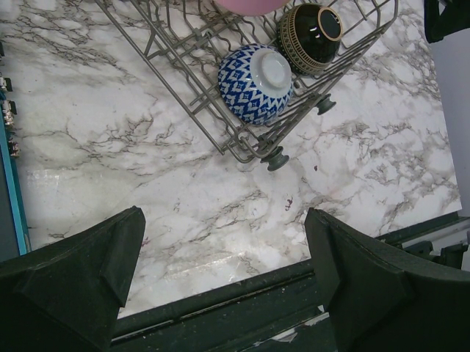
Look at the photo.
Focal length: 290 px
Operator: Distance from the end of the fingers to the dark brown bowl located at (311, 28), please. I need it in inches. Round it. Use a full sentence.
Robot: The dark brown bowl sits 15 in from the gripper's fingertips.
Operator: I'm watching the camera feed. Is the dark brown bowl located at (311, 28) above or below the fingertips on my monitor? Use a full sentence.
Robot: In the picture, the dark brown bowl located at (311, 28) is above the fingertips.
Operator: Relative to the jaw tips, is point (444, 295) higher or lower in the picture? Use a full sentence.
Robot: In the picture, point (444, 295) appears lower than the jaw tips.
